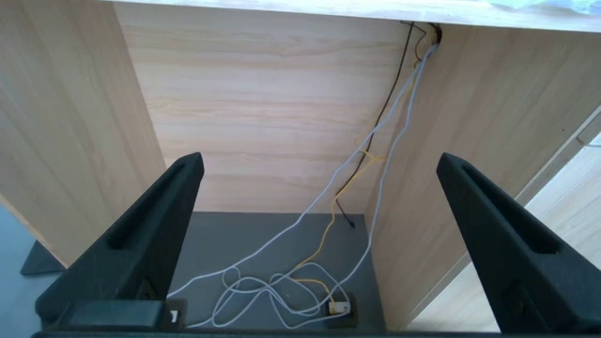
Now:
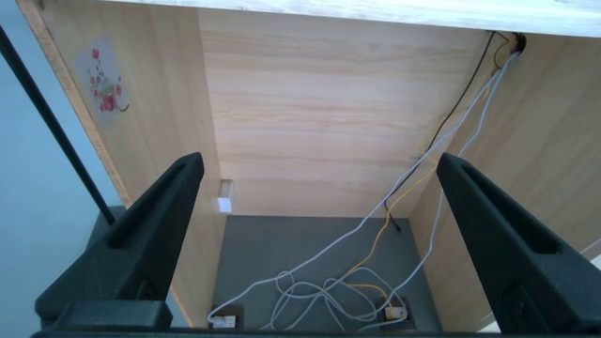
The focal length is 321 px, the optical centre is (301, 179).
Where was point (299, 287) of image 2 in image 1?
[244, 282]
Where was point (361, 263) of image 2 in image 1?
[309, 258]
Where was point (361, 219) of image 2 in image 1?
[315, 215]
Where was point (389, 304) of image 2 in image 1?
[330, 298]
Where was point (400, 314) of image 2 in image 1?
[344, 308]
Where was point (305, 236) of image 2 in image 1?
[257, 231]
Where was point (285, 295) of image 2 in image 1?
[230, 290]
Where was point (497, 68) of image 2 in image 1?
[418, 60]
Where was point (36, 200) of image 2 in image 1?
out of view
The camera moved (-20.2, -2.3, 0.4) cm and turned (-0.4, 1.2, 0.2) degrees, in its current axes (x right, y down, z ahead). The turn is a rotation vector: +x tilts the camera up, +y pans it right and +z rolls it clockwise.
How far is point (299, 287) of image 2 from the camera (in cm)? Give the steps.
Match in image 1: (244, 282)
Lens distortion: small
Without the rotation = (244, 282) rotated by (0.4, -1.2, -0.2) degrees = (238, 280)
Parallax in x = 238 − 299 = -61 px
Pixels from centre = 238 − 301 = -63 px
Depth = (focal length × move right − pixels from centre × move ahead) ÷ parallax = (321 × (-20.2) − (-63) × 0.4) ÷ (-61) = (-6484.2 − (-25.2)) ÷ (-61) = -6459 ÷ (-61) = 105.9 cm
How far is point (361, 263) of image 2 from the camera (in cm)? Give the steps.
Match in image 1: (309, 258)
Lens distortion: small
Without the rotation = (309, 258) rotated by (0.4, -1.2, -0.2) degrees = (303, 256)
Parallax in x = 303 − 361 = -58 px
Pixels from centre = 303 − 301 = 2 px
Depth = (focal length × move right − pixels from centre × move ahead) ÷ parallax = (321 × (-20.2) − 2 × 0.4) ÷ (-58) = (-6484.2 − 0.8) ÷ (-58) = -6485 ÷ (-58) = 111.8 cm
